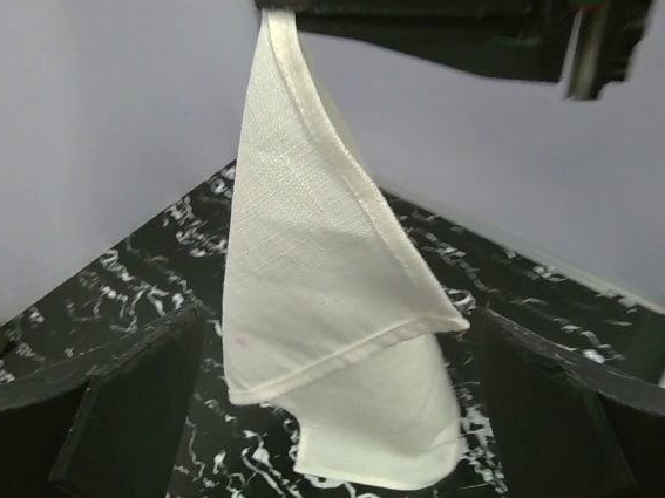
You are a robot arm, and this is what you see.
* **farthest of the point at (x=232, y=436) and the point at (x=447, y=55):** the point at (x=232, y=436)
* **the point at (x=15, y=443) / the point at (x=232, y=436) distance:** 0.500 metres
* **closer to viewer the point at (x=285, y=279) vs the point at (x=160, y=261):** the point at (x=285, y=279)
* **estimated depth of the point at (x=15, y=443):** 0.064 metres
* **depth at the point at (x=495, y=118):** 0.595 metres
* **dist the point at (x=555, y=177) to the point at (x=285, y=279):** 0.521 metres
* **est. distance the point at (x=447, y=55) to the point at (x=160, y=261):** 0.673 metres
